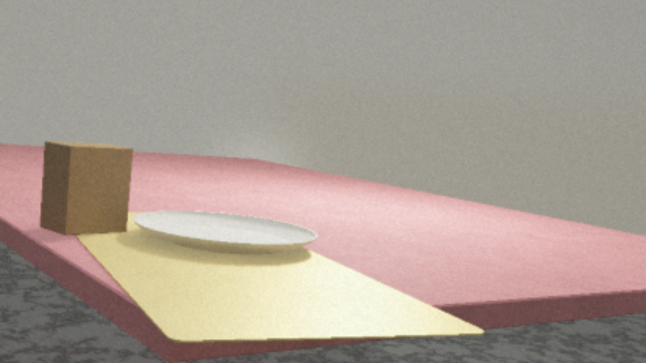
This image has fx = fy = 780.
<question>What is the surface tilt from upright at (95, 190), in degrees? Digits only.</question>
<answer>0</answer>
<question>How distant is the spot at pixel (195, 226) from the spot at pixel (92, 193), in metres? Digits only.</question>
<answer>0.150</answer>
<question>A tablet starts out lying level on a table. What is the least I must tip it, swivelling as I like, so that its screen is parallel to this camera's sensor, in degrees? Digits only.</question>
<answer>85</answer>
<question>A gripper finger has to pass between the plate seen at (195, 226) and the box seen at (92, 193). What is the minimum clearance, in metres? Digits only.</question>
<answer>0.008</answer>
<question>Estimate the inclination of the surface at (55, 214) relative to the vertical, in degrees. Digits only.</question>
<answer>0</answer>
